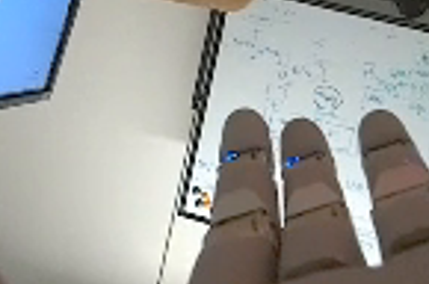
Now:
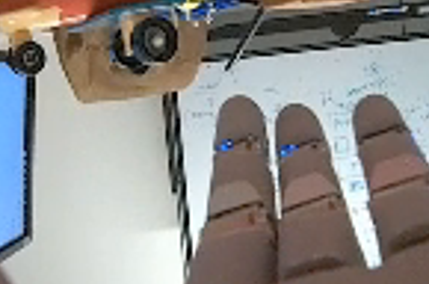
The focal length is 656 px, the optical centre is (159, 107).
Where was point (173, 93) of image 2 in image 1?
[222, 12]
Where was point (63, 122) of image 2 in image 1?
out of view
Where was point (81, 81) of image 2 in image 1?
out of view
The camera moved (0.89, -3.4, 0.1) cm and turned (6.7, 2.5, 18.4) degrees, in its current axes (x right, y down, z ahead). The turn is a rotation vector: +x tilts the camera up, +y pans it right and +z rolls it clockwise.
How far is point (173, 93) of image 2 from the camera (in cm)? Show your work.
Match in image 1: (222, 12)
Lens distortion: small, but non-square pixels can throw off triangulation
Depth by eye ≈ 222.6 cm
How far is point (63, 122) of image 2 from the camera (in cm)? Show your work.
Match in image 1: out of view, so can't triangulate
Depth by eye ≈ 246.8 cm
